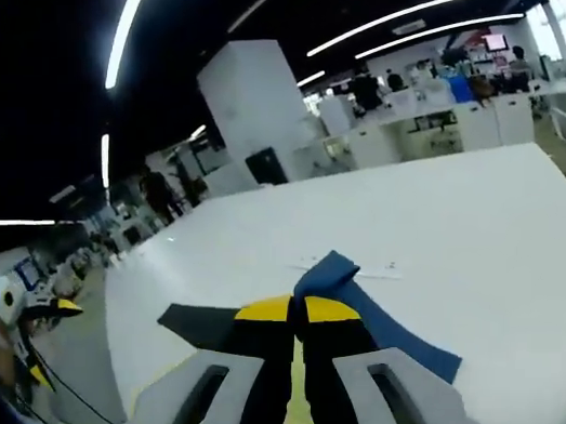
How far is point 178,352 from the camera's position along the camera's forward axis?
16.39 inches

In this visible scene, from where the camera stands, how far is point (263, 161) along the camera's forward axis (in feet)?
9.286

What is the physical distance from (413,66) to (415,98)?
4.052 metres

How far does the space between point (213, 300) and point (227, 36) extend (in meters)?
3.522

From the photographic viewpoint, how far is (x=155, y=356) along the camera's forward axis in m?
0.417

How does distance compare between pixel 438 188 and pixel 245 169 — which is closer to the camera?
pixel 438 188

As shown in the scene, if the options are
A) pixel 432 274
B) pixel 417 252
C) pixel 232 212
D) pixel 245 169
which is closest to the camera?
pixel 432 274

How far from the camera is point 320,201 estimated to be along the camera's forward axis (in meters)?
0.873

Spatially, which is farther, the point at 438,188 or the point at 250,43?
the point at 250,43

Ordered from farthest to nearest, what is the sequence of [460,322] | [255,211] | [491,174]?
[255,211] → [491,174] → [460,322]

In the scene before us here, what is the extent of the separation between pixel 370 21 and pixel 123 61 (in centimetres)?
437.3

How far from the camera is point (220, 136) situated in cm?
357.8

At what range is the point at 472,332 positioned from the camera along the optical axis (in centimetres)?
19.6

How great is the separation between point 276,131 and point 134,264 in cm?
239.4

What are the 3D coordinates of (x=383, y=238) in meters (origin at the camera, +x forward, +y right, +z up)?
(0.492, 0.231, -0.064)

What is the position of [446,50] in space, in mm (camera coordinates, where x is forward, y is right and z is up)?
(3073, 3531, 3490)

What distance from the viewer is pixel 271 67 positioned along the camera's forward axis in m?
2.970

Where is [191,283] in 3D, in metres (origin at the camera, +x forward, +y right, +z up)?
(0.705, -0.311, -0.245)

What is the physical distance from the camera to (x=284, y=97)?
3.081m

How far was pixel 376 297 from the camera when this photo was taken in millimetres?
356

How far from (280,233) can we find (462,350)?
643 mm

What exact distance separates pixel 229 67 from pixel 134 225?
416.2cm

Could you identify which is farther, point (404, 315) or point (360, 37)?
point (360, 37)
